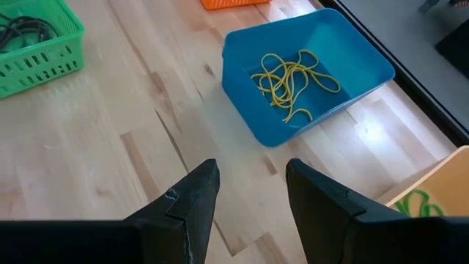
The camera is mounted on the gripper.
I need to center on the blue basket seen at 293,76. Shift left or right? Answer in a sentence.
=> Relative to the gripper, the blue basket seen at 293,76 is on the right.
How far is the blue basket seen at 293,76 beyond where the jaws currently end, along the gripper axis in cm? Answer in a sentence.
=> Moving straight along its axis, the tool tip reaches the level of the blue basket seen at 293,76 after 24.2 centimetres.
